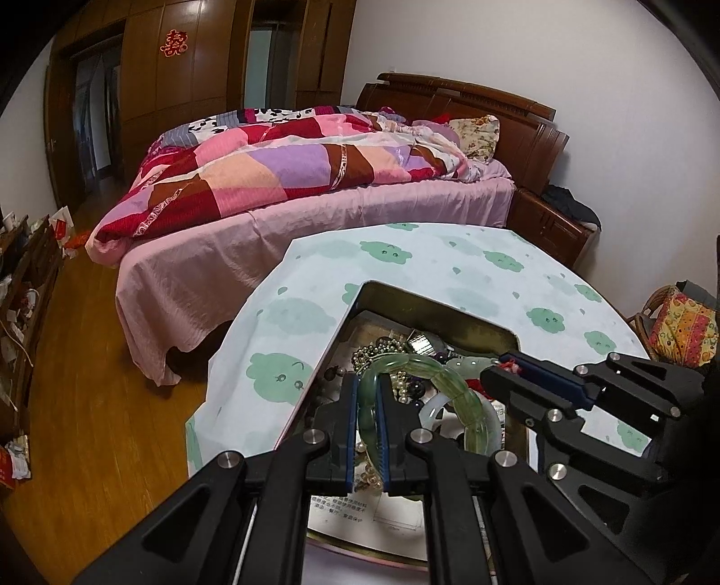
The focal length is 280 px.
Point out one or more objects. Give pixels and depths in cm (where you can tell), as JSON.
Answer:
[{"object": "green bangle", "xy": [450, 382]}, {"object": "open tin", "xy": [450, 310], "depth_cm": 22.9}, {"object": "desk", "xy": [450, 256], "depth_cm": 36.5}]

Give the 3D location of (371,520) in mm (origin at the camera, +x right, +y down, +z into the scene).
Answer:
(5, 127, 132)

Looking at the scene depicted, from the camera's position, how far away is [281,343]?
22.5 cm

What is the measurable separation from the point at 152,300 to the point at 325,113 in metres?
1.883

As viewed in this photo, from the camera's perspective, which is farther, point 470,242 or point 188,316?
point 188,316

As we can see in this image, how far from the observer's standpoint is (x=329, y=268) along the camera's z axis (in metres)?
0.307

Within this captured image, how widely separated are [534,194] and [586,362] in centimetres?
154.4

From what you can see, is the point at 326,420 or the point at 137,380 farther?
the point at 137,380

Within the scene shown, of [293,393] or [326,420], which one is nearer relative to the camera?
[326,420]

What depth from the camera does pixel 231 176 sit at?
2.116 ft

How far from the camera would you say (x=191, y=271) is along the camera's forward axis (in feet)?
2.022

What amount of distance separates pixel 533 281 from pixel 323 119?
1136 mm

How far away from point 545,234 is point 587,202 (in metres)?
0.492

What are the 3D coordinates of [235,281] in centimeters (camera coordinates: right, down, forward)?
(-35.7, -8.0, 71.5)

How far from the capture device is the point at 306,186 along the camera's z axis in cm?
76.9

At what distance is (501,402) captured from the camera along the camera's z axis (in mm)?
120

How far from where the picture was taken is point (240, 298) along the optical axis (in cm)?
75.5

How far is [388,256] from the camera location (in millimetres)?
340
